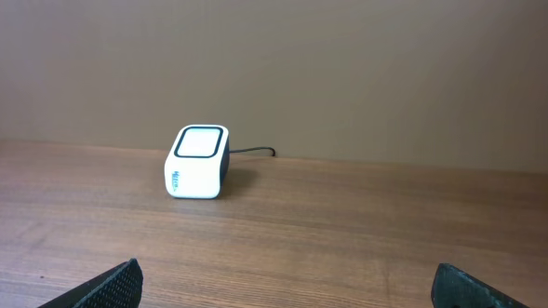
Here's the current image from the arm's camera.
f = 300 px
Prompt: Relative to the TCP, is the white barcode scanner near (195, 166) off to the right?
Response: no

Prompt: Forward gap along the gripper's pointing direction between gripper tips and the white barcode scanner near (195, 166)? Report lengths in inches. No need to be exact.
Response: 14 inches.

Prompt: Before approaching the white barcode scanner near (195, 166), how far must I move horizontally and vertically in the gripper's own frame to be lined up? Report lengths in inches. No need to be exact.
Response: 6 inches to the left, then 5 inches down.

